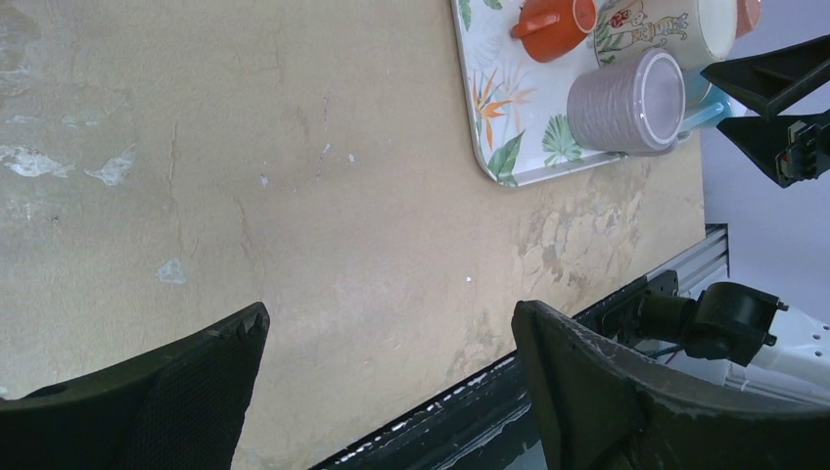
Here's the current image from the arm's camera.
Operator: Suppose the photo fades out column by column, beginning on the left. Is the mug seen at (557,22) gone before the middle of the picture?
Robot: no
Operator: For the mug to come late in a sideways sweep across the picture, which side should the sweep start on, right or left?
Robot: left
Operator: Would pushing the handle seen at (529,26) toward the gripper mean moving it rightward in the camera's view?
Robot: no
